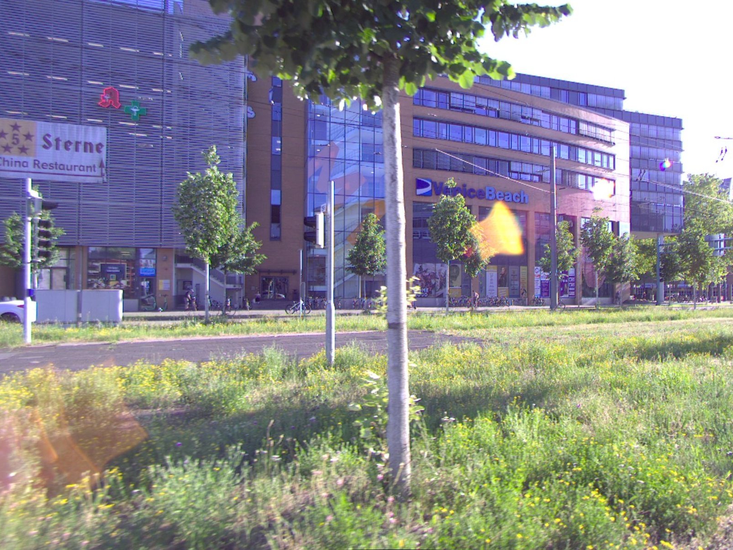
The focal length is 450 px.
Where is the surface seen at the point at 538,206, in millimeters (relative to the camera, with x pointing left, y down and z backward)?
(-19988, -7624, -51109)

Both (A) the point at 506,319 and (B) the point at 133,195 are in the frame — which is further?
(B) the point at 133,195

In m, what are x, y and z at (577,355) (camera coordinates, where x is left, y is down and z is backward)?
(-4.04, 1.48, -8.38)

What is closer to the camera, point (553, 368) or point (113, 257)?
point (553, 368)

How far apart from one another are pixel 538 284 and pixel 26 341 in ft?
159

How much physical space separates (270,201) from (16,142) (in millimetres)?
18392

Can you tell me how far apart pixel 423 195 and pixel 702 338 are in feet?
119

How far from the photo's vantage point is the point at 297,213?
43483 millimetres

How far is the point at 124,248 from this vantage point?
35381 mm

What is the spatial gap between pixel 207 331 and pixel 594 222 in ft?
74.3

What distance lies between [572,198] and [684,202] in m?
30.5

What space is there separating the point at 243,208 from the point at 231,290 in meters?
6.89

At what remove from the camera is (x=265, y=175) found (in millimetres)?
43007

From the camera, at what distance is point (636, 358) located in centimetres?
850

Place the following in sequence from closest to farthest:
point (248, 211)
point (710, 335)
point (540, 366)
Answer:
point (540, 366)
point (710, 335)
point (248, 211)

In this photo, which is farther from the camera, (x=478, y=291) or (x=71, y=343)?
(x=478, y=291)

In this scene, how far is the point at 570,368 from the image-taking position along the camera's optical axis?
274 inches

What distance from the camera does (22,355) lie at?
1098 cm

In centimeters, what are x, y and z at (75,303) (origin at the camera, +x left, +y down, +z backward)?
(994, 95, -1621)

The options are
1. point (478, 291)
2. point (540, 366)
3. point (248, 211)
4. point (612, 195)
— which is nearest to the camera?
point (540, 366)

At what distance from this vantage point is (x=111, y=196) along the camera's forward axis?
3466cm

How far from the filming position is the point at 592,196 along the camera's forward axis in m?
55.0

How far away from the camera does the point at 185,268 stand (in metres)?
39.0
